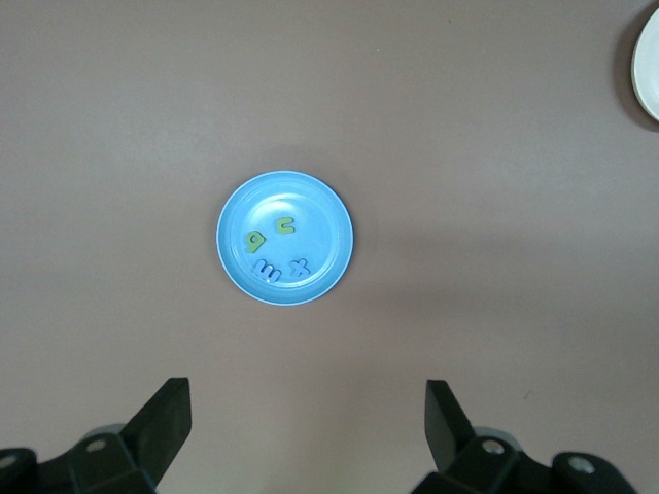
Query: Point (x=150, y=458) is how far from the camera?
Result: 4.7 inches
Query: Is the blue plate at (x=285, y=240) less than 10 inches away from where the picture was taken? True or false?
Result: False
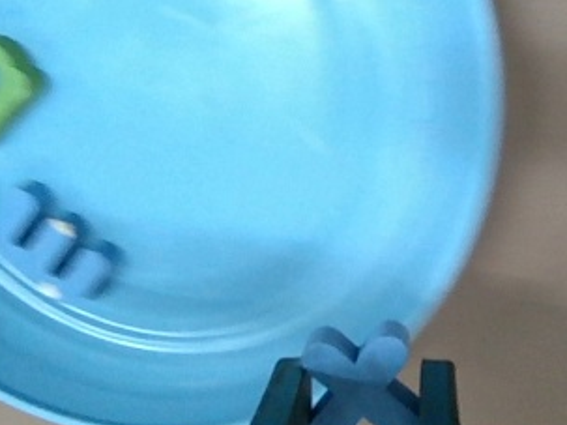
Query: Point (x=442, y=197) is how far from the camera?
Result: 7.4 inches
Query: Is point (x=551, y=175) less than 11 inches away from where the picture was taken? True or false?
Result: True
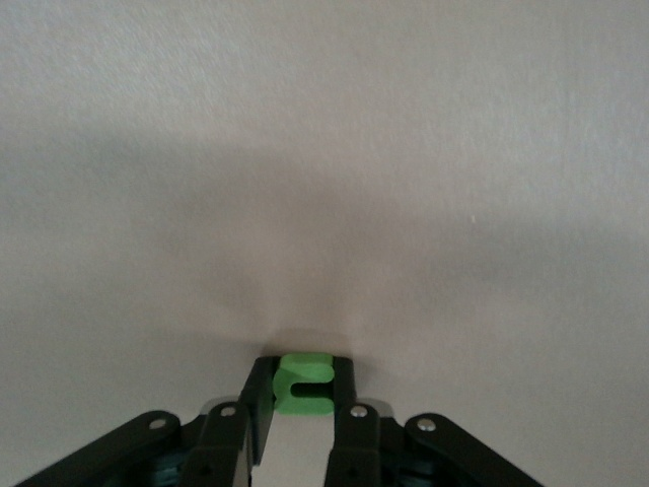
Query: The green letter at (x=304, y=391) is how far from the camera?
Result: 5.9 inches
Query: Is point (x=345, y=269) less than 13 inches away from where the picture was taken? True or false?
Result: True
